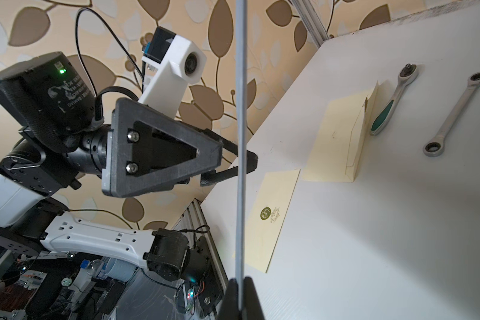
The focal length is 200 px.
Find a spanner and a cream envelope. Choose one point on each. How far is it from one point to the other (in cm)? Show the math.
Spanner: pixel (408, 74), depth ≈ 37.1 cm
Cream envelope: pixel (336, 150), depth ≈ 40.9 cm
Difference across the image ≈ 17.1 cm
Depth difference = 40.9 - 37.1 = 3.8 cm
Total distance = √(difference across the image² + depth difference²) = √(17.1² + 3.8²) = 17.5 cm
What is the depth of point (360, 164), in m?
0.358
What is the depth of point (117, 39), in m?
0.523
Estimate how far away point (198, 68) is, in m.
0.196
